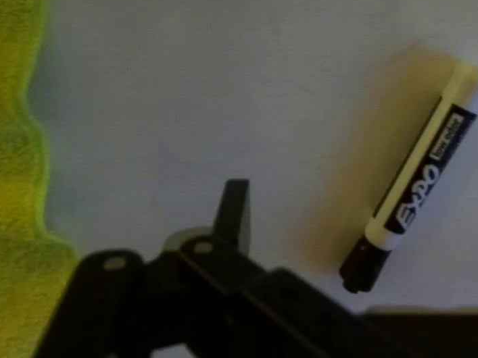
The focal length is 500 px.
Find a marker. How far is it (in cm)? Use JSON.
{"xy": [469, 89], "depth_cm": 21.5}
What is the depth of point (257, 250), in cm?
25.3
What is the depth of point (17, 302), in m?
0.255
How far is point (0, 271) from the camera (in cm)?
25.1
